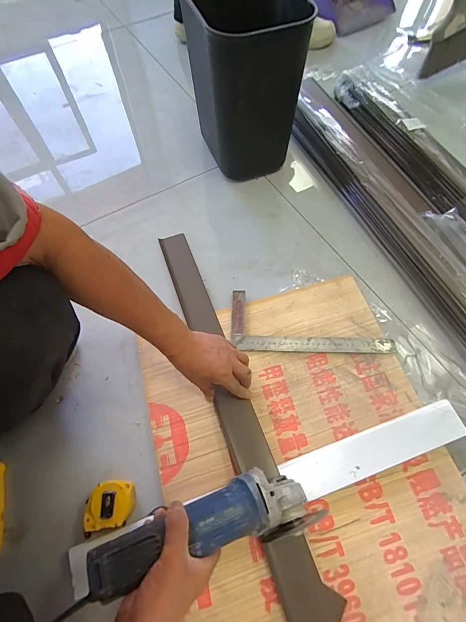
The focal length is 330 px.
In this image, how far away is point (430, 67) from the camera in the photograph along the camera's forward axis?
38.26 inches

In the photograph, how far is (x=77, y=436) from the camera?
21.88 inches

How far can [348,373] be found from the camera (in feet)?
1.91

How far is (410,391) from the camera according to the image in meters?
0.56

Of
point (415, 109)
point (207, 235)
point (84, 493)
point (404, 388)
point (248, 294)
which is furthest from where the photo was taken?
point (415, 109)

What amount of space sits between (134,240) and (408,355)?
0.62 meters

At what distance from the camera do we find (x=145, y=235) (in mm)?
747

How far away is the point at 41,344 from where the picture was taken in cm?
27.2

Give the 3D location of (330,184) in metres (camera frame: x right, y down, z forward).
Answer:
(0.234, -0.304, 0.776)

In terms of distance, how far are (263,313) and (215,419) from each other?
0.703 feet

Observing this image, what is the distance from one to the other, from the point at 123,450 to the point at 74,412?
11.5 centimetres

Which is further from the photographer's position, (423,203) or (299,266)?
(423,203)

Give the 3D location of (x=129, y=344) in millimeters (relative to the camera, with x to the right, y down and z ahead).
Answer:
(-197, 63, 623)

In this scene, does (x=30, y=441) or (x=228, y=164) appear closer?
(x=30, y=441)

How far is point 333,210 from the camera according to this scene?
2.497 ft

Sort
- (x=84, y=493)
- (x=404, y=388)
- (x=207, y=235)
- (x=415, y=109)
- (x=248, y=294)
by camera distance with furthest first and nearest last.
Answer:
(x=415, y=109) > (x=207, y=235) > (x=248, y=294) > (x=404, y=388) > (x=84, y=493)

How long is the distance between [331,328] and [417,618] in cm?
41.7

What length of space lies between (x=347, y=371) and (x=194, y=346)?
0.28m

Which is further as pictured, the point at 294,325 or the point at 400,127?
the point at 400,127

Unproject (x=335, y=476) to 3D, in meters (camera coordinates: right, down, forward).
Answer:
(0.154, 0.248, 0.495)

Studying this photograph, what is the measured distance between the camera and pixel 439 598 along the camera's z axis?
44.3 centimetres

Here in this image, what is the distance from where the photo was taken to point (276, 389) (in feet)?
1.87

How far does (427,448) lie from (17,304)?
22.70 inches
